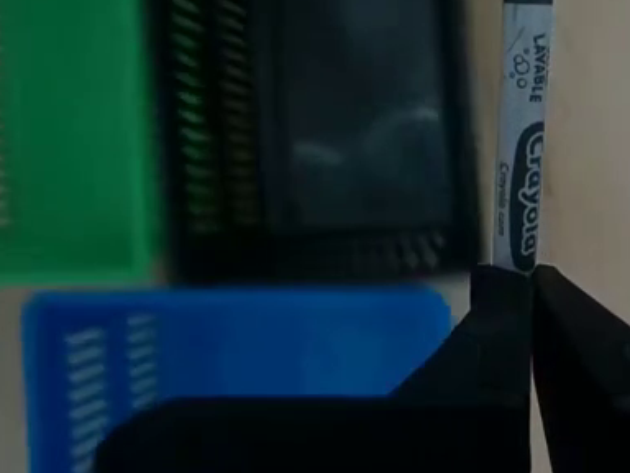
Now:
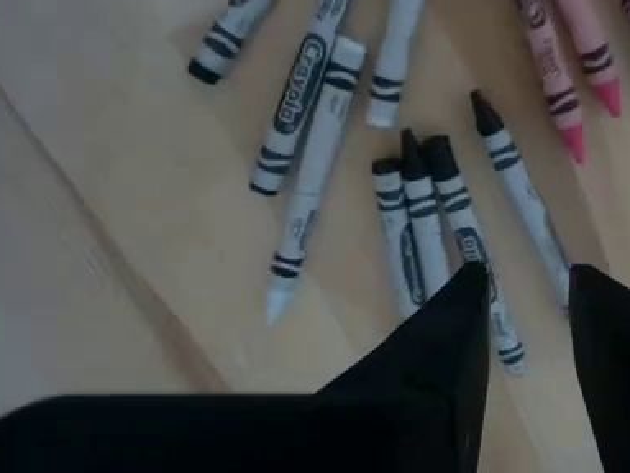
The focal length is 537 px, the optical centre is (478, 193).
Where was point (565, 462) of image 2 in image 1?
out of view
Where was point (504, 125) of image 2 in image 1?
out of view
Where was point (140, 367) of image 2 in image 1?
out of view
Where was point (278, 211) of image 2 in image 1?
out of view
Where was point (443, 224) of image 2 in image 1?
out of view
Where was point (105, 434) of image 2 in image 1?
on the gripper
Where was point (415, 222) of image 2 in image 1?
out of view
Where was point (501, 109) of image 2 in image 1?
out of view
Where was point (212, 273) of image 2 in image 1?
out of view
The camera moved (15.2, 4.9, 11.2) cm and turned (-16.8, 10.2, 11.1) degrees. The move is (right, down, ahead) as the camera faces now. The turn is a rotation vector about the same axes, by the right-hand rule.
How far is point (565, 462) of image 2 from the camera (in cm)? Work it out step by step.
In image 1: out of view, so can't triangulate
Depth by eye ≈ 21.0 cm
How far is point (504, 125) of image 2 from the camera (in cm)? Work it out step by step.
In image 1: out of view, so can't triangulate
Depth by eye ≈ 16.5 cm
